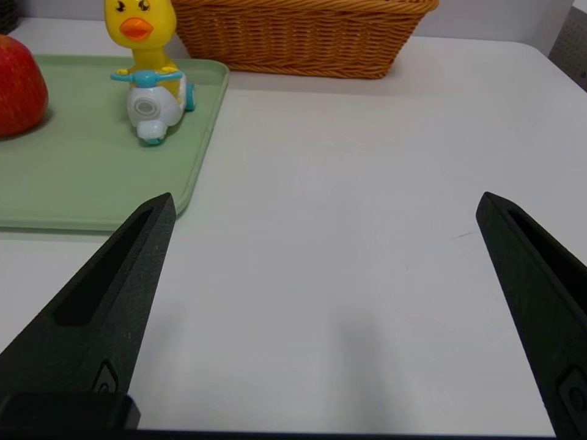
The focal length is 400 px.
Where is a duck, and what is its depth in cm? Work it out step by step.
Location: (139, 19)
Opposite edges: (110, 37), (172, 36)
Apparent size = √((172 − 110)² + (37 − 36)²) = 62 px
True size ≈ 4.4 cm
Depth = focal length × true size ÷ apparent size = 400 × 4.4 ÷ 62 = 28.4 cm
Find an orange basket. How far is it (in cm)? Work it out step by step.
Location: (337, 38)
Opposite edges: (181, 39), (407, 39)
Apparent size = 407 − 181 = 226 px
True size ≈ 23.8 cm
Depth = focal length × true size ÷ apparent size = 400 × 23.8 ÷ 226 = 42.1 cm
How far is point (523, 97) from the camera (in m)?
0.428
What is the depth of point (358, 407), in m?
0.183
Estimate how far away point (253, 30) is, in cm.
40.7
